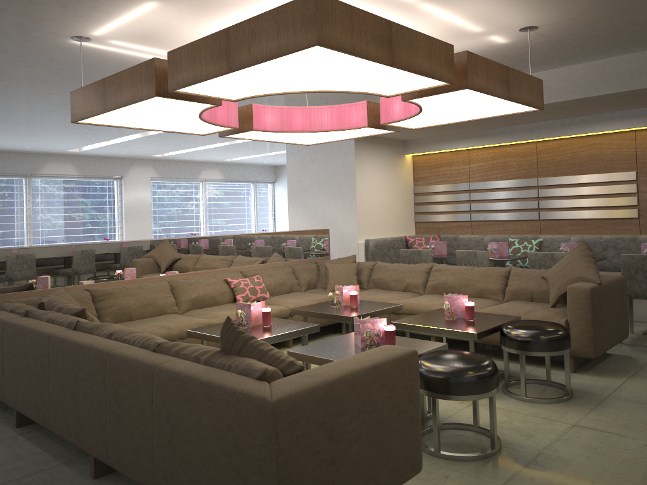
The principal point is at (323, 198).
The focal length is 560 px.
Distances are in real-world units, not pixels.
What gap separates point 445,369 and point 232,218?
37.8ft

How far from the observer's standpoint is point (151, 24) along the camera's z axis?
3771 mm

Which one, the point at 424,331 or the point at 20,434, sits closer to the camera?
the point at 20,434

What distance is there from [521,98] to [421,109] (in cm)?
68

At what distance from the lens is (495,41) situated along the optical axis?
4421mm

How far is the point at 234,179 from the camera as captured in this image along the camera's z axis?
1375 cm

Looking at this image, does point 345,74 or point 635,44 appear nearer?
point 345,74

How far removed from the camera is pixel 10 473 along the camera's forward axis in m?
2.66

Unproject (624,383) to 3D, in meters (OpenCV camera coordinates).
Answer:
(1.99, 1.22, 3.69)

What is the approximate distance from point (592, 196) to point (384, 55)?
15.1 ft

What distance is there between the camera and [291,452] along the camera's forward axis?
1714 millimetres

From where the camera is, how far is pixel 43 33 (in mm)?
3877

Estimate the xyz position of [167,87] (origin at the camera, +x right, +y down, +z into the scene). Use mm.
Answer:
(-912, -651, 3272)

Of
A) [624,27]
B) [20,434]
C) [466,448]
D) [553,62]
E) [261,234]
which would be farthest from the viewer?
[261,234]

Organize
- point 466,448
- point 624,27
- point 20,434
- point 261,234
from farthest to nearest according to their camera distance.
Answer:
point 261,234
point 624,27
point 20,434
point 466,448

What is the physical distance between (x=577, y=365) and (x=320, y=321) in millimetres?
2212

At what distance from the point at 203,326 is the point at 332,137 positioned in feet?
6.90

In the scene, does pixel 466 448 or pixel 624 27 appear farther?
pixel 624 27

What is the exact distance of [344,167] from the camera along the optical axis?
7.15m

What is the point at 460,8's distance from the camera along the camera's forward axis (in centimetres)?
366

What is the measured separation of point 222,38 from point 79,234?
946 centimetres

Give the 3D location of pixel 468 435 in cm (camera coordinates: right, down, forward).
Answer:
(76, 124, 292)

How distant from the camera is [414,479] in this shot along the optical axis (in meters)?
2.47
